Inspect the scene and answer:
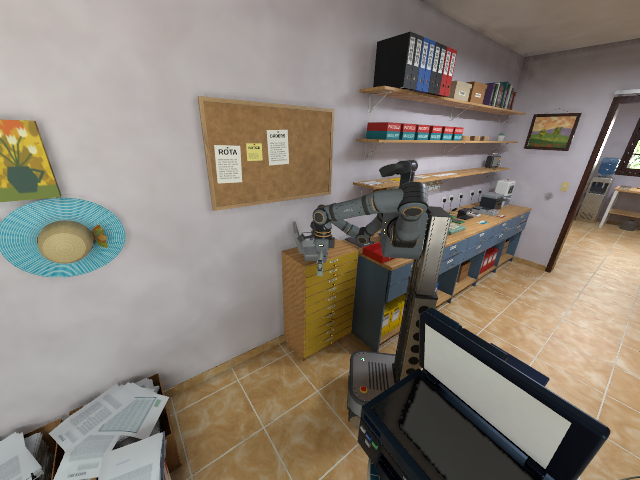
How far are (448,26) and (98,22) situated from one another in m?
2.581

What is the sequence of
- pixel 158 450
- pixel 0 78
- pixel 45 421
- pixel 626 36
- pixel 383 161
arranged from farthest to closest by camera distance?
pixel 626 36 > pixel 383 161 > pixel 45 421 > pixel 158 450 > pixel 0 78

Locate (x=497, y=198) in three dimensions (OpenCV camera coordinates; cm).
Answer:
(223.8, -52.3, 330.6)

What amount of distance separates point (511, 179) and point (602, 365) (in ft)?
8.203

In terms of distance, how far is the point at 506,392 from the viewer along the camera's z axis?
645 millimetres

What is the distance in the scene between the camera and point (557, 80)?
315.3cm

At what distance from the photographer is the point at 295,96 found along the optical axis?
1657 mm

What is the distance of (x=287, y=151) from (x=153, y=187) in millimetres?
807

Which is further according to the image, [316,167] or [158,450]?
[316,167]

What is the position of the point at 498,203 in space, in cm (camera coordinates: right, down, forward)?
(230.3, -47.1, 338.3)

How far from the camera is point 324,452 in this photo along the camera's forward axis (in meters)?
1.502

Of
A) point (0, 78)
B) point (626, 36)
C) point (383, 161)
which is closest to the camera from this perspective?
point (0, 78)

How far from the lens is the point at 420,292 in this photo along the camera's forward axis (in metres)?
1.338

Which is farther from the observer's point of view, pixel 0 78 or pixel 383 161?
pixel 383 161

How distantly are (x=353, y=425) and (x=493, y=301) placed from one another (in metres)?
2.225

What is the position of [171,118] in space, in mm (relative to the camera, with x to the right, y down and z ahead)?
(-738, -604, 1303)

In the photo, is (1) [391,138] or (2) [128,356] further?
(1) [391,138]

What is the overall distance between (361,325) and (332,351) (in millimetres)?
329

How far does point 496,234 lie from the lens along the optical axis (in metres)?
3.032

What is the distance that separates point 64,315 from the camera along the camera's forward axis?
1.291 metres

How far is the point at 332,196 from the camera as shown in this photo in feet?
6.921

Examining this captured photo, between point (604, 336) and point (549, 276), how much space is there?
47.15 inches

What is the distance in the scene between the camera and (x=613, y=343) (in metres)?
2.374
